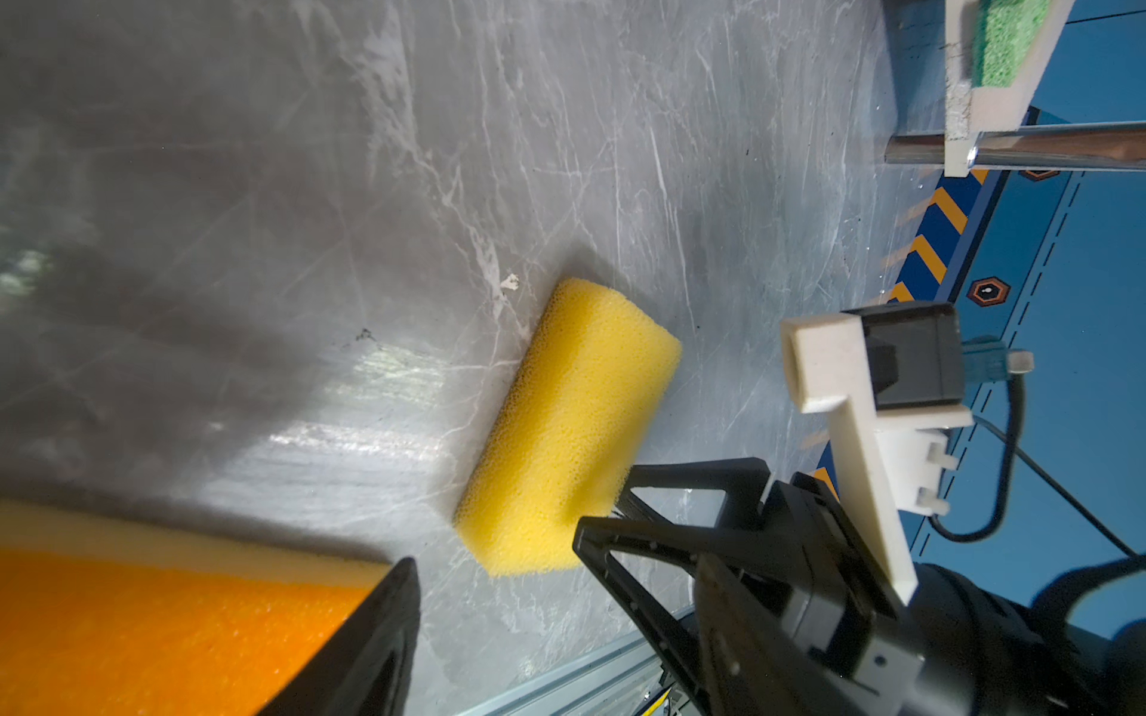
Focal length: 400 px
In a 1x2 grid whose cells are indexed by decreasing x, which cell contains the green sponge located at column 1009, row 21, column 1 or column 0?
column 0
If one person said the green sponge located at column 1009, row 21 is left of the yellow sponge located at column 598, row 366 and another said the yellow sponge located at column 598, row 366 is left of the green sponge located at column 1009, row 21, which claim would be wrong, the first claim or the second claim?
the first claim
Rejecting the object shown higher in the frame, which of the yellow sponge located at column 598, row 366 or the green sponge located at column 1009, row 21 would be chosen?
the yellow sponge
